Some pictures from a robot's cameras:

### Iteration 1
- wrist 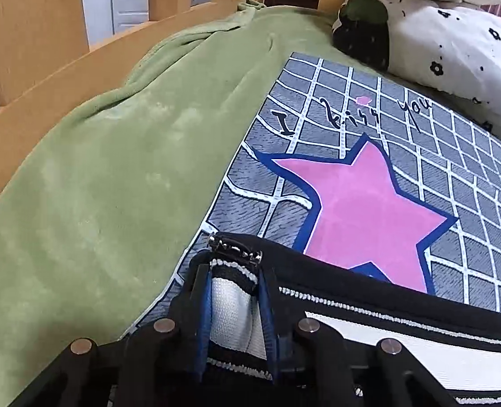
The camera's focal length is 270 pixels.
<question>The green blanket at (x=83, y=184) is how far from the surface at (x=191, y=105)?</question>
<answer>Approx. 5.2 inches.</answer>

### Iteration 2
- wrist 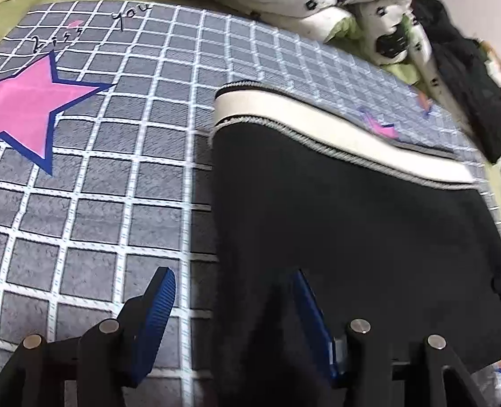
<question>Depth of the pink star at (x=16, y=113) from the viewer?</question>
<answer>Approx. 6.8 inches.</answer>
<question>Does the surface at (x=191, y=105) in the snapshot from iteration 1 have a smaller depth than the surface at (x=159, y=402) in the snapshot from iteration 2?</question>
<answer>Nope.</answer>
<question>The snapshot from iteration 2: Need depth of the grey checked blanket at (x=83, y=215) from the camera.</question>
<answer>Approx. 6.4 inches.</answer>
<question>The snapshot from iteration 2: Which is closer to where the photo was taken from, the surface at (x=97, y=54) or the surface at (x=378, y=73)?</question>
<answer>The surface at (x=97, y=54).</answer>
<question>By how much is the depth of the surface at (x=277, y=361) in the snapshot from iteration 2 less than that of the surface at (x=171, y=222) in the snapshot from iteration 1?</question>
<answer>1.8 inches.</answer>
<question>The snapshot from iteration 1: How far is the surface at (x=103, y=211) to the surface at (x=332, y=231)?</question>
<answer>Approx. 5.8 inches.</answer>
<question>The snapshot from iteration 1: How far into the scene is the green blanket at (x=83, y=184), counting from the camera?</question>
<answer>Approx. 6.5 inches.</answer>
